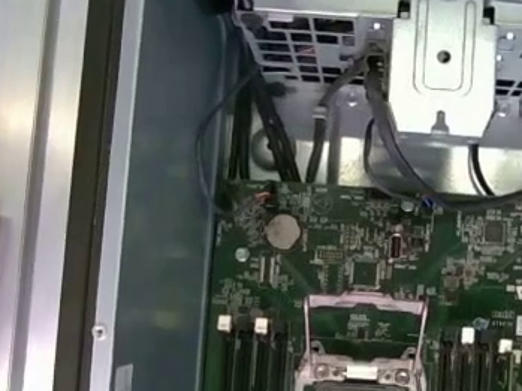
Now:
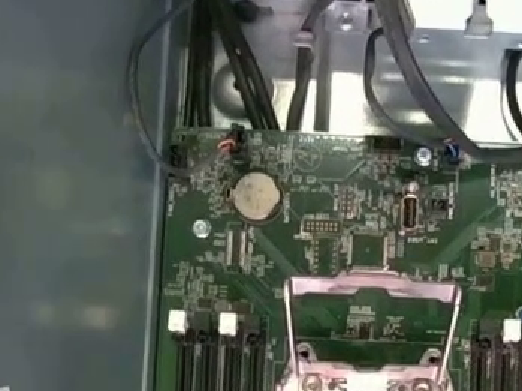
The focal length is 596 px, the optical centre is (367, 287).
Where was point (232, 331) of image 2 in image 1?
[264, 331]
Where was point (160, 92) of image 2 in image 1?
[214, 154]
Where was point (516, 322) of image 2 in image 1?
[471, 329]
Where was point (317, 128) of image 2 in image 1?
[329, 178]
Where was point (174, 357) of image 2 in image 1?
[220, 349]
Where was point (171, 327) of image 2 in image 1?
[219, 327]
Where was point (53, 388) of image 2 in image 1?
[151, 367]
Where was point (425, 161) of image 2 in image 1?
[409, 208]
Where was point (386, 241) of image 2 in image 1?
[378, 267]
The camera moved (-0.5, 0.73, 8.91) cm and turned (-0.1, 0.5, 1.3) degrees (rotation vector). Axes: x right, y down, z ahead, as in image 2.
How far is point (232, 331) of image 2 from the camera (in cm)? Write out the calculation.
Match in image 1: (264, 331)
Lens distortion: small
Without the rotation = (264, 331) rotated by (0.1, -0.5, -1.3) degrees = (260, 332)
Parallax in x = 260 - 232 = 28 px
Pixels from centre = 260 - 367 = -107 px
Depth = (focal length * move right - pixels from centre * move ahead) / parallax = (596 * (-0.5) - (-107) * 8.91) / 28 = (-298 - (-953.37)) / 28 = 655.37 / 28 = 23.4 cm
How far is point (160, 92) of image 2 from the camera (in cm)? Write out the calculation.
Match in image 1: (214, 154)
Lens distortion: small
Without the rotation = (214, 154) rotated by (0.1, -0.5, -1.3) degrees = (205, 156)
Parallax in y = 156 - 92 = 64 px
Pixels from centre = 156 - 287 = -131 px
Depth = (focal length * move down - pixels from centre * move ahead) / parallax = (596 * 0.73 - (-131) * 8.91) / 64 = (435.08 - (-1167.21)) / 64 = 1602.29 / 64 = 25.0 cm
